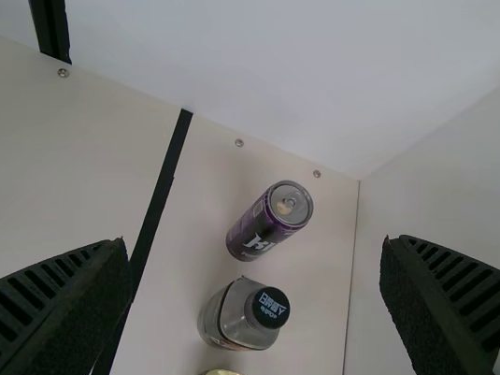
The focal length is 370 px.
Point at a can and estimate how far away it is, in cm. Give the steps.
Position in the image: (267, 220)
Endpoints: (251, 205), (285, 239)
Size in the image = √((285 − 251)² + (239 − 205)²) = 48 px
Actual size ≈ 5.4 cm
Depth = focal length × actual size ÷ size in the image = 370 × 5.4 ÷ 48 = 41.6 cm
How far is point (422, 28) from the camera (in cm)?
38.1
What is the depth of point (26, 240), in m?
0.412
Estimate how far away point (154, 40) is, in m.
0.450
